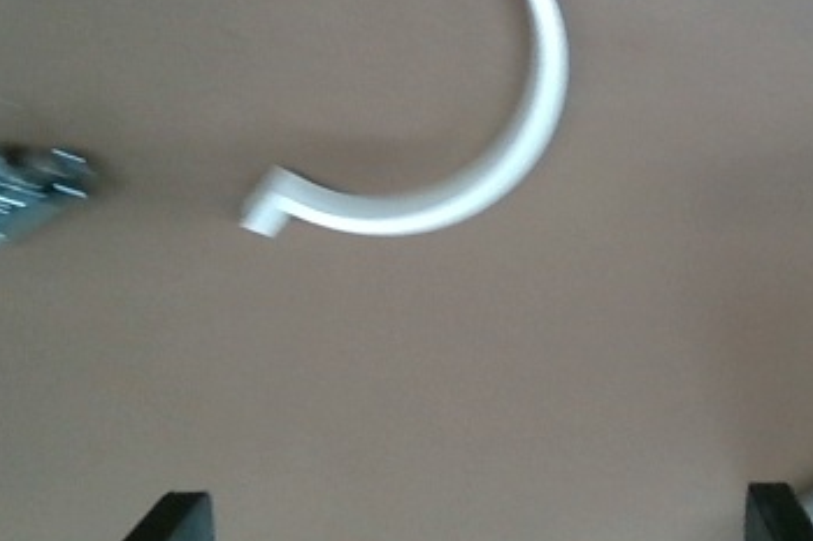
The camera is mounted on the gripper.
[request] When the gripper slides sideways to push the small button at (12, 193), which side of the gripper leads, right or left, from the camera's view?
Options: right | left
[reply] left
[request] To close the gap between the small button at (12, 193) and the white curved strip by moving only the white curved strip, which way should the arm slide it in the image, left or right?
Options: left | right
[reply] left
